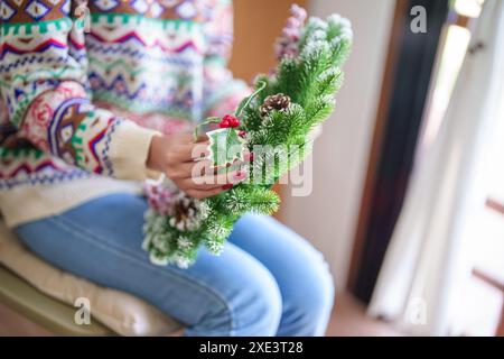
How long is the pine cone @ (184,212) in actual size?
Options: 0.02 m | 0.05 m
0.05 m
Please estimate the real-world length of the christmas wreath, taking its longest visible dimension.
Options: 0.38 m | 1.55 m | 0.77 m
0.38 m
